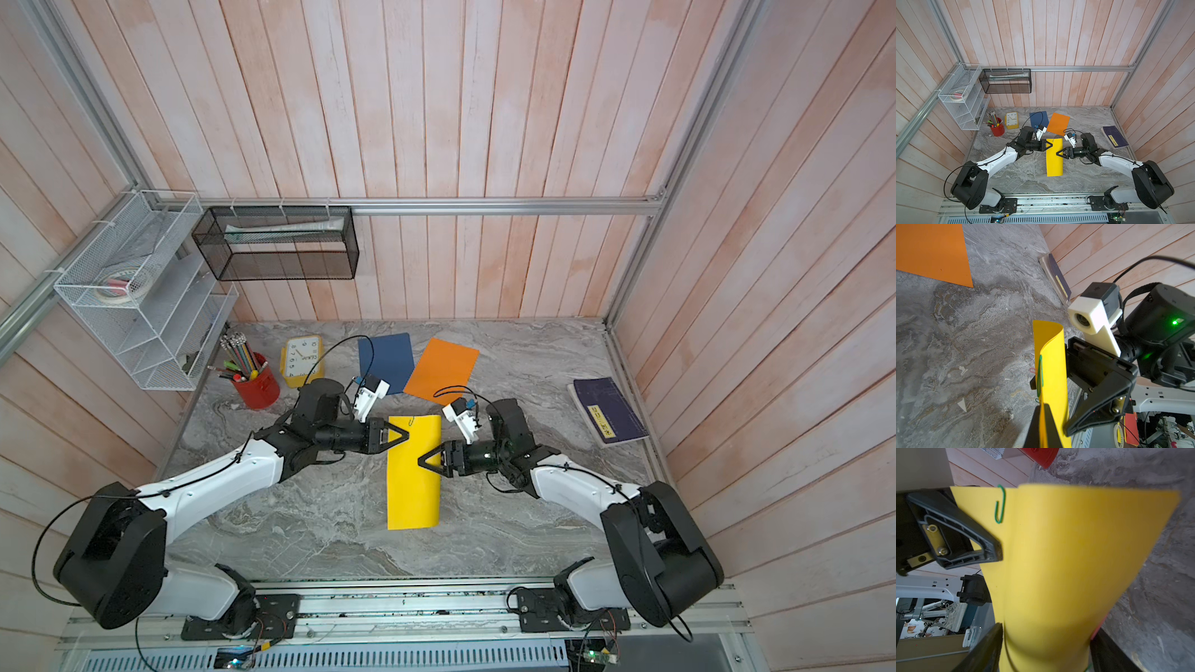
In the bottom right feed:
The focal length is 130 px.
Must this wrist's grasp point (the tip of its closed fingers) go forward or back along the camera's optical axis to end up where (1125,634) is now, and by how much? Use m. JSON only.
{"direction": "forward", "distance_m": 0.058}

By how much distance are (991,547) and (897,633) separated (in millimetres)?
1069

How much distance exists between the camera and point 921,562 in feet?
0.382

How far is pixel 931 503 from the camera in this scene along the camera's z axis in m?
0.090

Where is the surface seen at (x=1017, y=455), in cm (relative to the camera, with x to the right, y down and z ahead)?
(-12.1, -42.5, 54.1)

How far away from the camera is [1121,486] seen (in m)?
0.197

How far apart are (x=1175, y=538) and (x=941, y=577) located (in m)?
0.490

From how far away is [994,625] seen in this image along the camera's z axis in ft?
0.296

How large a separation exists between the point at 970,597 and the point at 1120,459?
46.7 centimetres

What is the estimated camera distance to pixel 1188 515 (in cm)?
13.0

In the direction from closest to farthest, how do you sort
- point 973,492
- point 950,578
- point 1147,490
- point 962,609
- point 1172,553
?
1. point 973,492
2. point 1172,553
3. point 1147,490
4. point 950,578
5. point 962,609

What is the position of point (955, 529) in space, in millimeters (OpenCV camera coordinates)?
(-66, -21, 93)

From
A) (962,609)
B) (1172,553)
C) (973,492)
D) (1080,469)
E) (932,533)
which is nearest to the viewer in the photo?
(973,492)

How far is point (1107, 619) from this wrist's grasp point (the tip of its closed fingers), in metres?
0.119

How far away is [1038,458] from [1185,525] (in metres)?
0.423

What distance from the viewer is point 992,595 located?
118 mm

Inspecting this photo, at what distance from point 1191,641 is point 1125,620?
0.054 metres

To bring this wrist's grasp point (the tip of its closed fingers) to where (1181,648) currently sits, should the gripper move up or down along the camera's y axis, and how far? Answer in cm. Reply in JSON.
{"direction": "down", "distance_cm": 2.8}

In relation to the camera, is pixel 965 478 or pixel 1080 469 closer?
pixel 1080 469

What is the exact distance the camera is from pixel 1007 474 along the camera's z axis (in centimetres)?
56.1

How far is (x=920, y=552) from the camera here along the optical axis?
0.113m

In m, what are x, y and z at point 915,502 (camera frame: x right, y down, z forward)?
(-0.092, -0.038, 0.089)

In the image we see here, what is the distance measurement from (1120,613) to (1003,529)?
17.1 centimetres

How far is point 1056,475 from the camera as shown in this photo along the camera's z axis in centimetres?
37.1

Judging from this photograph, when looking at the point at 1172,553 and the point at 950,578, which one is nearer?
the point at 1172,553

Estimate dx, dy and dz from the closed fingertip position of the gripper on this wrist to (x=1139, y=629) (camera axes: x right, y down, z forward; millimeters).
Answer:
(107, 25, 48)

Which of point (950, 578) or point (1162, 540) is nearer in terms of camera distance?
point (1162, 540)
